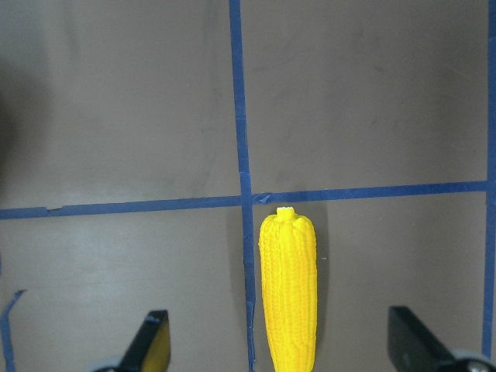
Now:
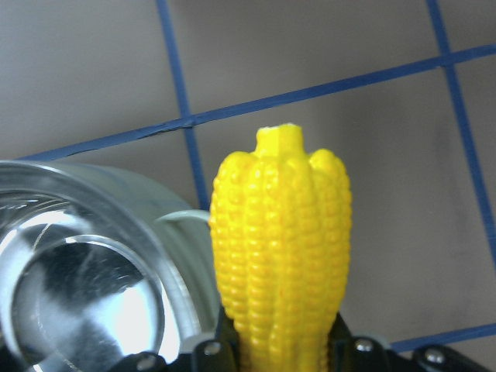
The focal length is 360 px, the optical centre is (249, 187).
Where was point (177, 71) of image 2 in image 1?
out of view
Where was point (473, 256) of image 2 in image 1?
[220, 133]
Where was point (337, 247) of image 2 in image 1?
moved
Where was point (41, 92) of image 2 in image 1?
out of view
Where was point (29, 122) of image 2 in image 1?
out of view
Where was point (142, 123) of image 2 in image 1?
out of view
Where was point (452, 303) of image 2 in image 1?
[196, 174]
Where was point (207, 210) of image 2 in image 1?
out of view
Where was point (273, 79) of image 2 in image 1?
out of view
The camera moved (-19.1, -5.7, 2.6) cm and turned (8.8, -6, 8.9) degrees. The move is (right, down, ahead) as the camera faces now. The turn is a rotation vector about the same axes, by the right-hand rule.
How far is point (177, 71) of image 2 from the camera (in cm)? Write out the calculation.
In image 1: out of view, so can't triangulate
Estimated depth ≈ 34.0 cm
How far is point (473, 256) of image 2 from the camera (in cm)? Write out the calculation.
In image 1: (220, 133)
Lens distortion: small
With the camera's turn undone = (220, 133) rotated by (-8.8, 6, -8.9) degrees = (254, 191)
Shift in x = 254 − 473 = -219 px
Pixels from centre = 254 − 249 = 5 px
Depth = (focal length × move right − pixels from centre × move ahead) ÷ shift = (360 × (-19.1) − 5 × 2.6) ÷ (-219) = (-6876 − 13) ÷ (-219) = -6889 ÷ (-219) = 31.5 cm
